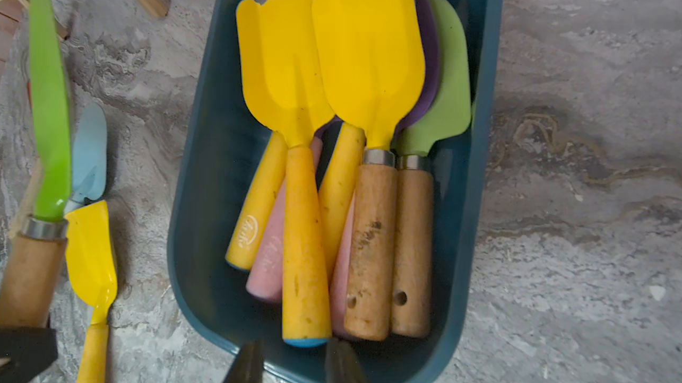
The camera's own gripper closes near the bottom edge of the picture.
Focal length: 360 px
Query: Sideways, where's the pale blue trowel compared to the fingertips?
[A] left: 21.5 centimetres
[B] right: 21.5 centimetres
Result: [A]
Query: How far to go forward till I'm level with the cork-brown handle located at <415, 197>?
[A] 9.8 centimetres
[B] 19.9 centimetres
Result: [A]
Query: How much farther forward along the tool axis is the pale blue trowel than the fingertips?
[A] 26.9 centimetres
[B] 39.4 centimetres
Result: [A]
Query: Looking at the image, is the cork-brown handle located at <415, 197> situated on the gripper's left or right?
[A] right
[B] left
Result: [A]
